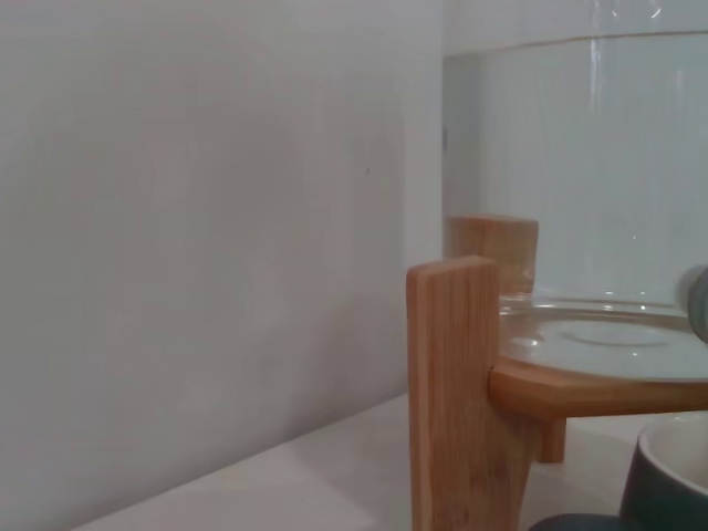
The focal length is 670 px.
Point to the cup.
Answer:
(670, 476)

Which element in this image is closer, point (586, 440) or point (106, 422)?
point (106, 422)

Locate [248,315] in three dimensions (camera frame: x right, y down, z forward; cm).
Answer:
(-5.8, 2.8, 39.7)

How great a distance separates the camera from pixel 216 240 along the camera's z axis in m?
0.373

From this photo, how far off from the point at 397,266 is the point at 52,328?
0.764ft

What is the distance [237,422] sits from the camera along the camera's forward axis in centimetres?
40.7

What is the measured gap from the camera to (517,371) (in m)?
0.248

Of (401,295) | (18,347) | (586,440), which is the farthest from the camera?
(401,295)

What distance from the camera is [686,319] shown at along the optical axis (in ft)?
0.786

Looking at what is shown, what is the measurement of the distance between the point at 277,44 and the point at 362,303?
0.177 m

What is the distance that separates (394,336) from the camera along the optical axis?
0.484m

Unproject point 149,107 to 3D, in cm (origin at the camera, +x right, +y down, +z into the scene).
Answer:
(-9.6, -7.9, 33.3)

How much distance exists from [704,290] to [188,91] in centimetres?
25.1

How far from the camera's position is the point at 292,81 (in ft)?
1.263

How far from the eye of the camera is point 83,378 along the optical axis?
0.340m

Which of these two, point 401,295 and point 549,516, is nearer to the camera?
point 549,516

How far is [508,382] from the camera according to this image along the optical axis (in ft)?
0.807

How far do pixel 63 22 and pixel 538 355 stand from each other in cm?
24.6
